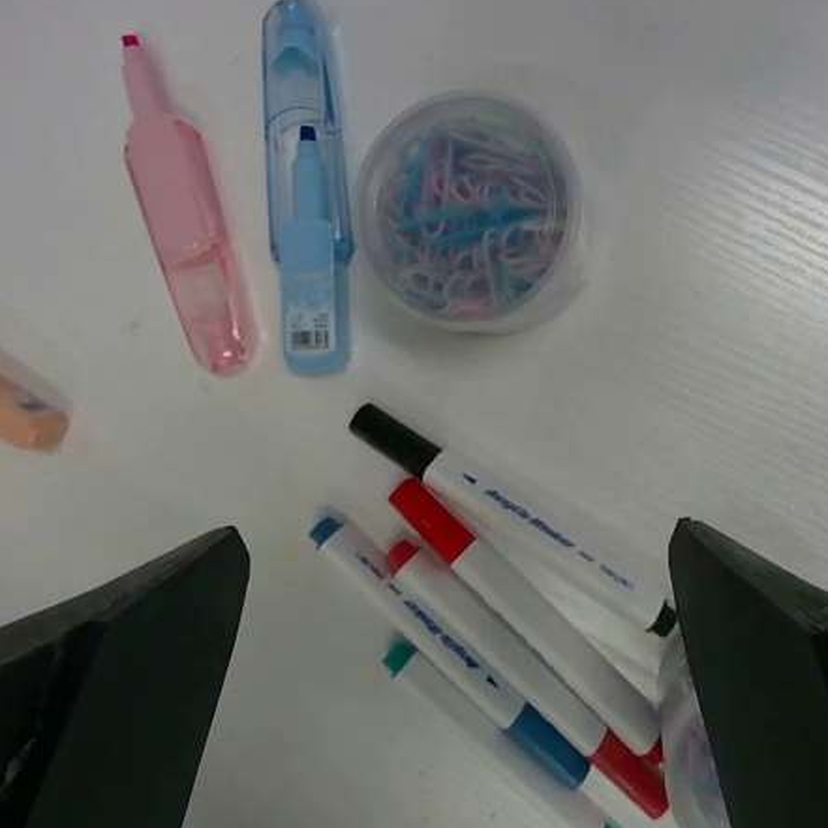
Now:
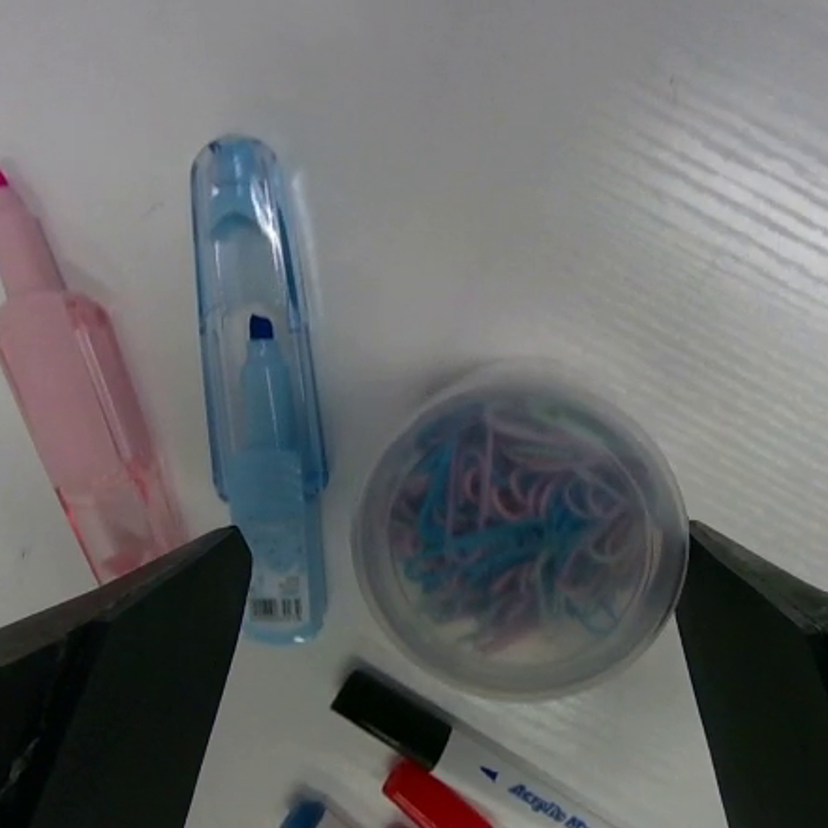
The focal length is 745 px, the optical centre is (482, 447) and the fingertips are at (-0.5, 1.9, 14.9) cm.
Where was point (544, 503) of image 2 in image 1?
[487, 191]
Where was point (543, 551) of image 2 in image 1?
[488, 228]
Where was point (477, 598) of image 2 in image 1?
[443, 265]
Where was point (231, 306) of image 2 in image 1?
[287, 119]
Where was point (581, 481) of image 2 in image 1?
[515, 184]
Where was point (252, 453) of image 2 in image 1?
[297, 223]
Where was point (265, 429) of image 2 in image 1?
[307, 205]
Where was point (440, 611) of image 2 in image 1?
[412, 281]
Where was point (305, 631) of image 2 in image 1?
[331, 358]
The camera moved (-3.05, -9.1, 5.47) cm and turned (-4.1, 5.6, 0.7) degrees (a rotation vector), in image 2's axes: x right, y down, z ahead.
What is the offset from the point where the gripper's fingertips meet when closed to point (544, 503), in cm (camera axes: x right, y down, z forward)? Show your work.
In image 1: (487, 191)
Lens distortion: small
Without the rotation = (487, 191) rotated by (4.1, -5.6, -0.7) degrees = (410, 129)
Shift in y = 129 − 503 = -374 px
Pixels from centre = 129 − 447 = -318 px
Depth = (focal length × move down − pixels from centre × move ahead) / shift = (745 × (-9.1) − (-318) × 5.47) / (-374) = (-6779.5 − (-1739.46)) / (-374) = -5040.04 / (-374) = 13.5 cm
Right of the camera = (x − centre x) × depth / focal length = (544 − 482) × 13.5 / 745 = 1.1 cm
Down from the camera = (y − centre y) × depth / focal length = (503 − 447) × 13.5 / 745 = 1.0 cm
From the fingertips = (right, down, depth) − fingertips = (1.1, 1.0, 13.5) − (-0.5, 1.9, 14.9) = (1.6, -0.9, -1.4) cm
Would closing now pinch that exact spot? maybe
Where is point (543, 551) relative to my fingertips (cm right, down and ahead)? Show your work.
In image 1: (488, 228)
Lens distortion: small
Without the rotation = (488, 228) rotated by (4.1, -5.6, -0.7) degrees = (411, 168)
Shift in y = 168 − 551 = -383 px
Pixels from centre = 168 − 447 = -279 px
Depth = (focal length × move down − pixels from centre × move ahead) / shift = (745 × (-9.1) − (-279) × 5.47) / (-383) = (-6779.5 − (-1526.13)) / (-383) = -5253.37 / (-383) = 13.7 cm
Right of the camera = (x − centre x) × depth / focal length = (543 − 482) × 13.7 / 745 = 1.1 cm
Down from the camera = (y − centre y) × depth / focal length = (551 − 447) × 13.7 / 745 = 1.9 cm
From the fingertips = (right, down, depth) − fingertips = (1.1, 1.9, 13.7) − (-0.5, 1.9, 14.9) = (1.6, 0.0, -1.2) cm
Would closing now pinch that exact spot? yes
